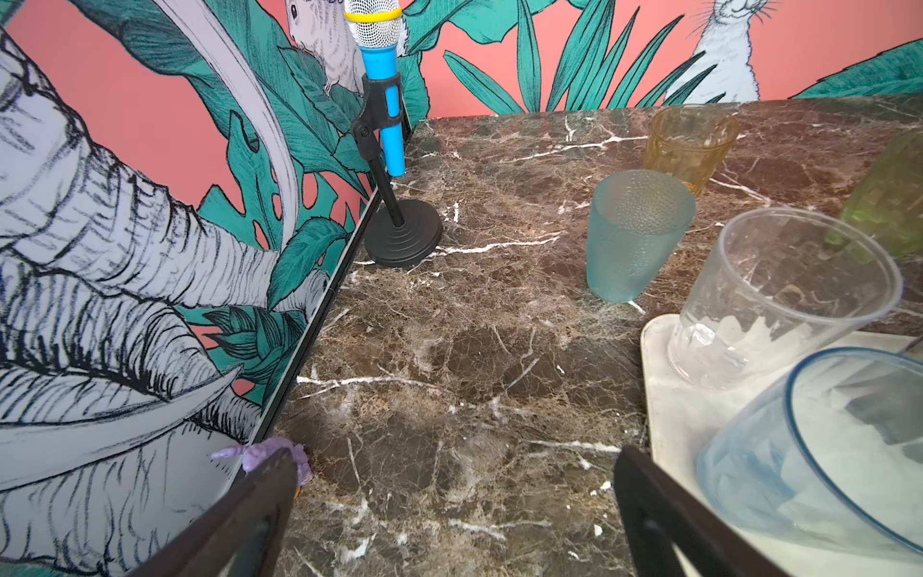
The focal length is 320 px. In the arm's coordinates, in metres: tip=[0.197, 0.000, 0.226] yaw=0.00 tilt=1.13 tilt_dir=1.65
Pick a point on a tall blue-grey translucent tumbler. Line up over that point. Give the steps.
Tall blue-grey translucent tumbler: pixel (642, 211)
Spot straight below the gripper: (491, 518)
Error right in the picture: about 0.150 m
Error up in the picture: about 0.191 m
Picture right, in the arm's axes = (cos(yaw), sin(yaw)) = (cos(0.00), sin(0.00)) = (1.000, 0.000)
Picture up, in the arm's axes = (-sin(yaw), cos(yaw)) = (0.000, 1.000)
Move = error right * picture right + error up * picture up = 0.150 * (1.000, 0.000) + 0.191 * (0.000, 1.000) = (0.150, 0.191) m
Goal = tip + move = (0.197, 0.000) + (0.150, 0.191) = (0.347, 0.191) m
Distance to move = sqrt(0.150^2 + 0.191^2) = 0.243 m
Lined up before moving (within 0.02 m)? 0.243 >= 0.02, so no
